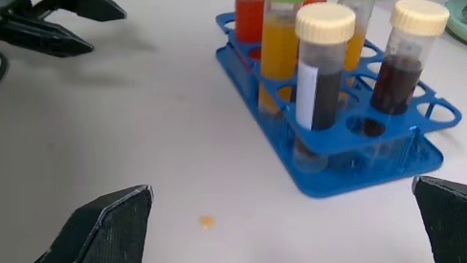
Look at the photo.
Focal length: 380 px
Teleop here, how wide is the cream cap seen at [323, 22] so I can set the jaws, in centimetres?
About 3.2 centimetres
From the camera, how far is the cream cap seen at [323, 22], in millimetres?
About 206 millimetres
